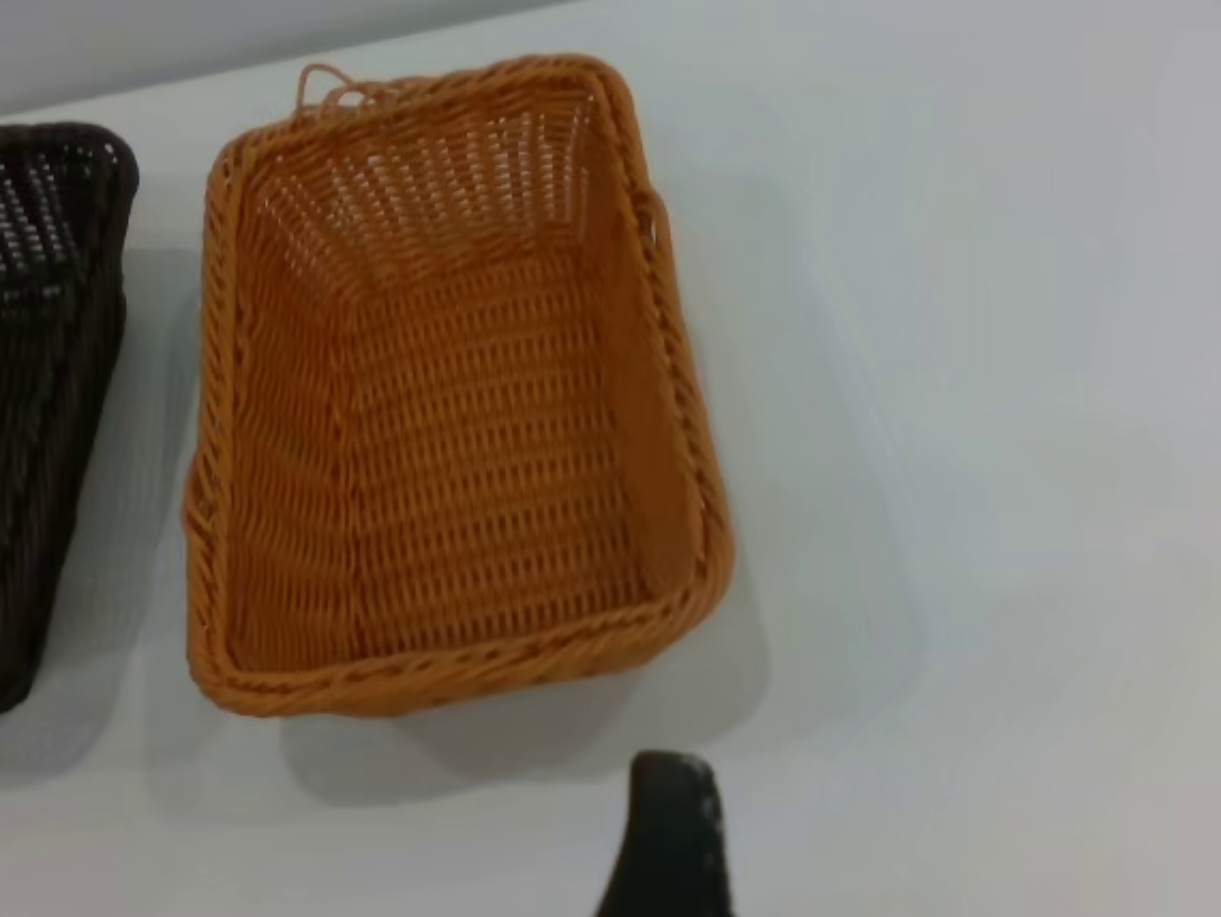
Query: is the brown basket thinner than 8.3 cm across
(Y/N)
Result: N.
Query: How far off is the brown basket from whoever took this picture? Use a full sentence.
Result: The estimated depth of the brown basket from the camera is 60.4 cm.
